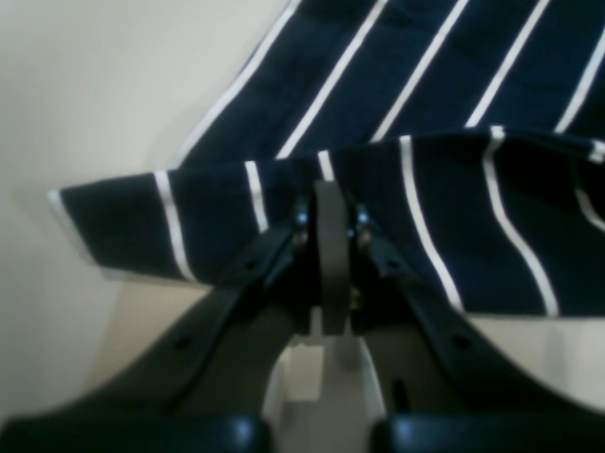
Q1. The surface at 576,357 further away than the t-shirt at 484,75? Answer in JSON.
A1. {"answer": false}

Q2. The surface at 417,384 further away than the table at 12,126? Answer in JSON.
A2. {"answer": false}

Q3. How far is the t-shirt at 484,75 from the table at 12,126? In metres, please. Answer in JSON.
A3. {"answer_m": 0.197}

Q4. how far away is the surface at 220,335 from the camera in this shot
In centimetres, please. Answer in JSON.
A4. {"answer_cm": 6.5}

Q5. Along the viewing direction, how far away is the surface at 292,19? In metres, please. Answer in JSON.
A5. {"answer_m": 0.147}

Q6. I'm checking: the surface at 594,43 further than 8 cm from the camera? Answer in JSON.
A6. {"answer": true}

